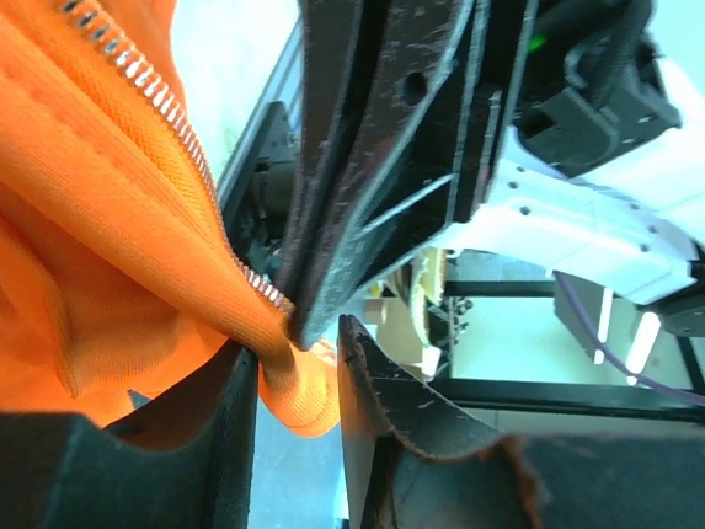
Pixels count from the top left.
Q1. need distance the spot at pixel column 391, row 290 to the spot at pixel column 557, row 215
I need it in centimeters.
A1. ~58.2 cm

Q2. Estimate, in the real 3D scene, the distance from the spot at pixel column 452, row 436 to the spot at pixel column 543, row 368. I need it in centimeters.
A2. ~542.5 cm

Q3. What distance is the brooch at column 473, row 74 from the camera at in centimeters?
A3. no brooch in this image

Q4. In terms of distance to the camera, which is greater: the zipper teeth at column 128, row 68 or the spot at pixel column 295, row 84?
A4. the spot at pixel column 295, row 84

